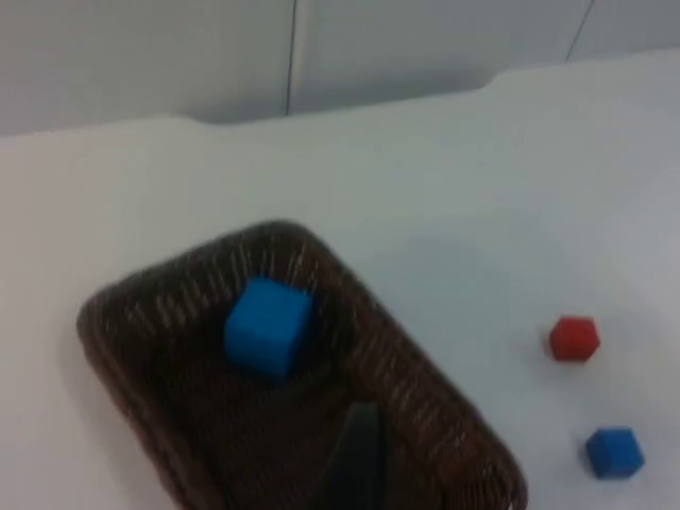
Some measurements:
depth reading for the red block near (574, 338) - 0.547 meters
measured distance the basket near (426, 372) to the red block near (574, 338) - 0.163 meters
the small blue block near (614, 452) depth (from camera) - 0.481 meters
range the large blue block near (267, 326) to the small blue block near (614, 452) - 0.270 meters
distance from camera to the spot at (83, 207) - 0.606 meters
estimated depth of the large blue block near (267, 326) - 0.466 meters
